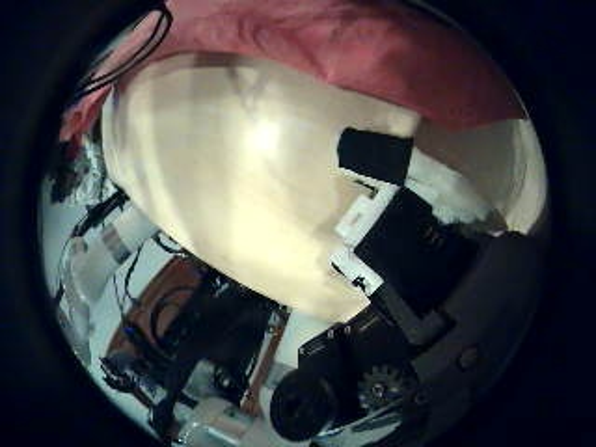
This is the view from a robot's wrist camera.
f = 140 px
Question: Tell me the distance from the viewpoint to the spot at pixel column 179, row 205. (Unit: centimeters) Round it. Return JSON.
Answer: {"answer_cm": 13}

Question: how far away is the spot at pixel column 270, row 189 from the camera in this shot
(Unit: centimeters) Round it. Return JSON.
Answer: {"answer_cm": 8}

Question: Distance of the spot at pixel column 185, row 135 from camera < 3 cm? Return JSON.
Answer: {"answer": false}

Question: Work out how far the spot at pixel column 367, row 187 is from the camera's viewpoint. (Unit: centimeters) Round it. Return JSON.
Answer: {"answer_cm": 6}

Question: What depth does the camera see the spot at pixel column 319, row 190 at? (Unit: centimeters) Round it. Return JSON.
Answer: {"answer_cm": 7}

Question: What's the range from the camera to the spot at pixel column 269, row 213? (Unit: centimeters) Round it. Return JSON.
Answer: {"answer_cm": 9}

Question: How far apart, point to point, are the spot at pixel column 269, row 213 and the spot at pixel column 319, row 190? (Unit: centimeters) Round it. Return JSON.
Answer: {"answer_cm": 4}

